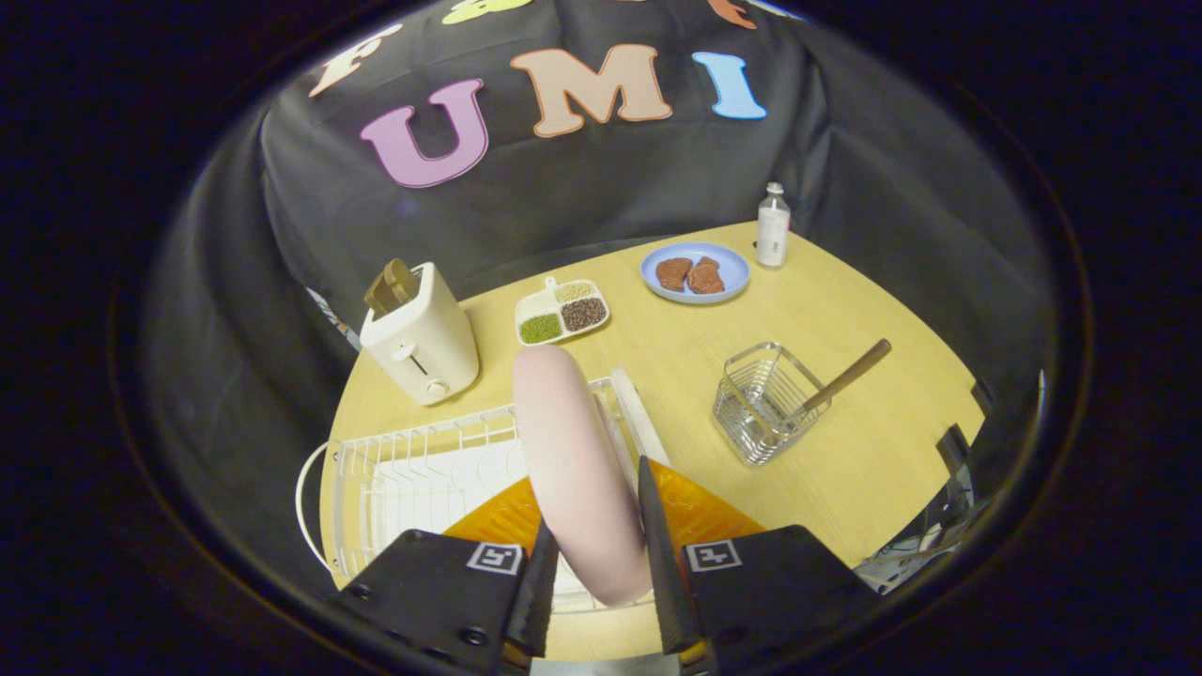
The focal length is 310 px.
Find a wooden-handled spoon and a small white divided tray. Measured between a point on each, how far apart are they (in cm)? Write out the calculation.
Wooden-handled spoon: pixel (845, 376), depth ≈ 20.6 cm
Small white divided tray: pixel (562, 312), depth ≈ 53.6 cm
Offset across the image ≈ 30.4 cm
Depth offset = 53.6 - 20.6 = 33.0 cm
Distance = √(offset across the image² + depth offset²) = √(30.4² + 33.0²) = 44.9 cm
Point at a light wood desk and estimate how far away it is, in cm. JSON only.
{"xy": [845, 469], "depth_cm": 24.6}
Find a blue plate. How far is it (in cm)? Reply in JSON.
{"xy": [687, 296], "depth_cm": 49.8}
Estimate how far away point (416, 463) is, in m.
0.347
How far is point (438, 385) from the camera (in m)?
0.391
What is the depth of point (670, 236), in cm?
79.8
